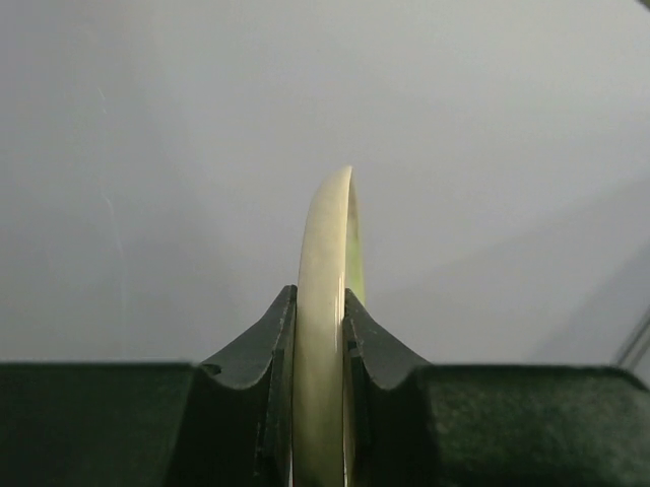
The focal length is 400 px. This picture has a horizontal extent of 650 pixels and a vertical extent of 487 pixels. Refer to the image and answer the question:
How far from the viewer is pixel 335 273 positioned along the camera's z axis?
0.389 feet

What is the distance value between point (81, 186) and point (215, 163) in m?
0.136

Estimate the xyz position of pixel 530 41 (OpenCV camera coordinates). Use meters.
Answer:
(0.257, -0.260, 0.493)

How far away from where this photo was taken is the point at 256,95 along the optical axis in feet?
1.367

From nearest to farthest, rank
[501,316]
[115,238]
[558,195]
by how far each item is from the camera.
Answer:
[115,238] → [558,195] → [501,316]

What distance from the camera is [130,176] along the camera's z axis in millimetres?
410

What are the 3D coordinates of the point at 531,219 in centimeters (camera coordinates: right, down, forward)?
(31.9, -4.3, 61.2)

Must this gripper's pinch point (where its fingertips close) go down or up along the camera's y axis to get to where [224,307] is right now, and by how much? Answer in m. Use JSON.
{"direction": "down", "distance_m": 0.059}

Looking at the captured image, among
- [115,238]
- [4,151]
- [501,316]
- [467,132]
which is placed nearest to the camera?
[4,151]

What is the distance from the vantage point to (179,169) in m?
0.422

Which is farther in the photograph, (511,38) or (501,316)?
(501,316)

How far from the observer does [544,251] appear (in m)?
0.648

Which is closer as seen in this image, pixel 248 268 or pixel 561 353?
pixel 248 268

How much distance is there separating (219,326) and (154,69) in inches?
12.17

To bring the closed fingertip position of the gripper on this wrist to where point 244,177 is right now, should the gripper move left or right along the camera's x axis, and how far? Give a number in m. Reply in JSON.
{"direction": "left", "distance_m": 0.091}

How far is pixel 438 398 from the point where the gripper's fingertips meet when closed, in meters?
0.111

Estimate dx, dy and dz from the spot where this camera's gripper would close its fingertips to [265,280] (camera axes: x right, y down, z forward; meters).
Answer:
(-0.076, 0.023, 0.360)

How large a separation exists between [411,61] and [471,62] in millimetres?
83

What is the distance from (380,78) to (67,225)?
0.376m

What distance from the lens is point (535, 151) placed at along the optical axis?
1.847ft

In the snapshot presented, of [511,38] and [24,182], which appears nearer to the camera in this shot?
[24,182]

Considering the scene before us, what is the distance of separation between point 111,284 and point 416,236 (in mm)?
392

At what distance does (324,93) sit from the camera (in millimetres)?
438

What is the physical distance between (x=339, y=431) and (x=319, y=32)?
0.415 m

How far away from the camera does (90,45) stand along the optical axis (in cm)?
35.7

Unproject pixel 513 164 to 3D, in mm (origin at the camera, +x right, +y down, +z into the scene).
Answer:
(265, -117, 559)

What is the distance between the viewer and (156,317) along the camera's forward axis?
48.5 cm
